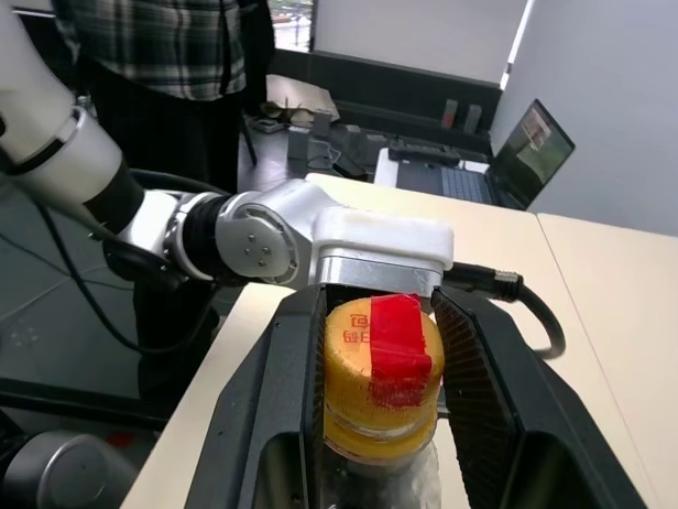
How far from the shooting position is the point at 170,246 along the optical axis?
0.30 metres

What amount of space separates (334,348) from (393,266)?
38 mm

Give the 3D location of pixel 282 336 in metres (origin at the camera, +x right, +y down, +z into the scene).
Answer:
(-0.010, 0.014, 0.074)

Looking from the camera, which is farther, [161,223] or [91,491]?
[91,491]

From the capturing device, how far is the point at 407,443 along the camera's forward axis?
96mm

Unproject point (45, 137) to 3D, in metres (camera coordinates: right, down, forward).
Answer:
(-0.165, -0.066, 0.243)

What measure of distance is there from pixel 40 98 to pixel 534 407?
0.921 ft

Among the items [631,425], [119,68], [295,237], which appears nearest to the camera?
[295,237]

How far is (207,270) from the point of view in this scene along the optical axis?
1.033 ft

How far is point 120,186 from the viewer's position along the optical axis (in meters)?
0.29

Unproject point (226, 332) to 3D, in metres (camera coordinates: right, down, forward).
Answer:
(-0.110, 0.076, 0.425)

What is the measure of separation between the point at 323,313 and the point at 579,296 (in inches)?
22.28

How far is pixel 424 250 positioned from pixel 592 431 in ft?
0.21

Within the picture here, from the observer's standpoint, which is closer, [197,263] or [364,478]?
[364,478]

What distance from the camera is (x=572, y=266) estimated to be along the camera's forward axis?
0.62 metres

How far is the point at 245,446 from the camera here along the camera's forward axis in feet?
0.19

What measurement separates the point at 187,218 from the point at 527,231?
56.6 centimetres

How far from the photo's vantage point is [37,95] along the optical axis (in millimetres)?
235

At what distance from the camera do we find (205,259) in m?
0.31

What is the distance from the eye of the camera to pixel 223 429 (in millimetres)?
62

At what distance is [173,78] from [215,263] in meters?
0.68

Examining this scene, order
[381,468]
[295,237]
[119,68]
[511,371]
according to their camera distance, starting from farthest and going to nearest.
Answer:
[119,68] → [295,237] → [381,468] → [511,371]
